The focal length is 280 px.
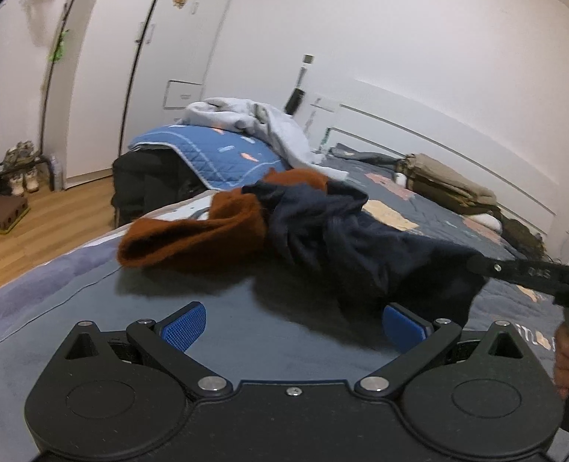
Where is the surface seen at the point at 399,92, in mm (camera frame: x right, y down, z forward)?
(705, -870, 1467)

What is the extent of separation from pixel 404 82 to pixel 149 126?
1675mm

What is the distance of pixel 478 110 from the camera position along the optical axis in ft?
4.27

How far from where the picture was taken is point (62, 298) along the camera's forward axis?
0.21 meters

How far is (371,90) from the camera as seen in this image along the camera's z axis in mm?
1504

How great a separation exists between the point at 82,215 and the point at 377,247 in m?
1.37

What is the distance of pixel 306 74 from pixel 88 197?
155.0 cm

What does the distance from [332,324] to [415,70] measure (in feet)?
5.64

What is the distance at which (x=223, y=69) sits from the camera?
72.14 inches

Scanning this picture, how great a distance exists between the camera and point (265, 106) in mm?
939

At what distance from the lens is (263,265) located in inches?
14.91

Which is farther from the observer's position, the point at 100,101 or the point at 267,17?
the point at 267,17

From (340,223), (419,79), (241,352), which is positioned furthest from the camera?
(419,79)

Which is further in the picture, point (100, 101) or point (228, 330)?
point (100, 101)

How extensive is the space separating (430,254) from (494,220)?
1.41 metres

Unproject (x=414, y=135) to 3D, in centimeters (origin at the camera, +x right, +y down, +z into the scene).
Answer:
(77.8, -58.3, 148.0)

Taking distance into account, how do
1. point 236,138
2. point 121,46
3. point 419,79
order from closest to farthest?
1. point 236,138
2. point 121,46
3. point 419,79

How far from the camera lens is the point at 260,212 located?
32.1 centimetres

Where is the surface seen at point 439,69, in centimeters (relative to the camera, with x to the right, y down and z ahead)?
(95.7, -101.8, 131.5)

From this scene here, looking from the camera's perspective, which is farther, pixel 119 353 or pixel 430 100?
pixel 430 100

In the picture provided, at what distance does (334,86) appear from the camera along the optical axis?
5.262 feet

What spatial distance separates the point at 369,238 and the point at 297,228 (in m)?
0.08

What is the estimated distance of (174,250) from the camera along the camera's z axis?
10.29 inches
